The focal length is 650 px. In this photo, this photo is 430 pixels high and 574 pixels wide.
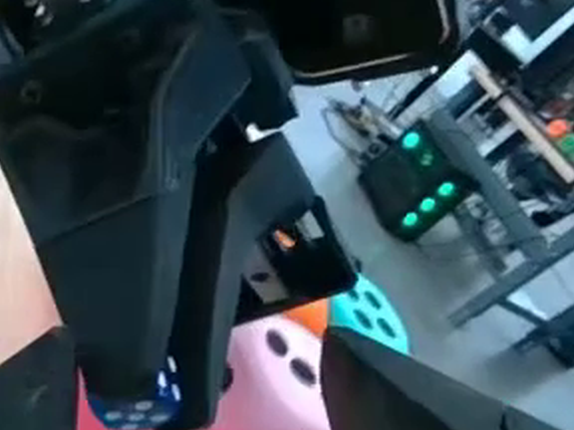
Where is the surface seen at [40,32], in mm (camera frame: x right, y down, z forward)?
(-60, -45, 152)

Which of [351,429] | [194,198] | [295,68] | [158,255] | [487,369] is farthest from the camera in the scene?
[487,369]

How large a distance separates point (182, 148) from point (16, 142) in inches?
1.69

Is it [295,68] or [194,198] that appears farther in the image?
[295,68]

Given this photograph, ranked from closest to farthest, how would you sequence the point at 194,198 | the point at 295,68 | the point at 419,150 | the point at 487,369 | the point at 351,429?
the point at 351,429
the point at 194,198
the point at 295,68
the point at 487,369
the point at 419,150

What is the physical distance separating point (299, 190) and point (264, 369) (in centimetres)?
17.9

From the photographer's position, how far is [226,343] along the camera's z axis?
0.457ft

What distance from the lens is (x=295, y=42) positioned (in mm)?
201

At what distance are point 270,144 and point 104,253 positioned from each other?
57mm

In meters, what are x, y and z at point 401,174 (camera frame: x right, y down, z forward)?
(0.587, -0.216, 3.691)

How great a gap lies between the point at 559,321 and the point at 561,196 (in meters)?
0.688

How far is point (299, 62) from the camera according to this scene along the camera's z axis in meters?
0.206

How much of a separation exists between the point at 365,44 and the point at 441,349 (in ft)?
9.842

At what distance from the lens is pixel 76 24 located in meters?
0.150

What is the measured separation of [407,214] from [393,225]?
9.4cm

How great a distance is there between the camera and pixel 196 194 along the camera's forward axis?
151 mm

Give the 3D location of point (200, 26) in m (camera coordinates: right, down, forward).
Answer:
(-0.020, -0.042, 0.147)

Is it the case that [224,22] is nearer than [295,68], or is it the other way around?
[224,22]

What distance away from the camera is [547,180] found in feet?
12.226

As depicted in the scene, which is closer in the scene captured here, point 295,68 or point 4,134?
point 4,134

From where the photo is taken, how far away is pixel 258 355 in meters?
0.347

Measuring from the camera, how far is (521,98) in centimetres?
383.3

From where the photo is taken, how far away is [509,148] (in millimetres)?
3995
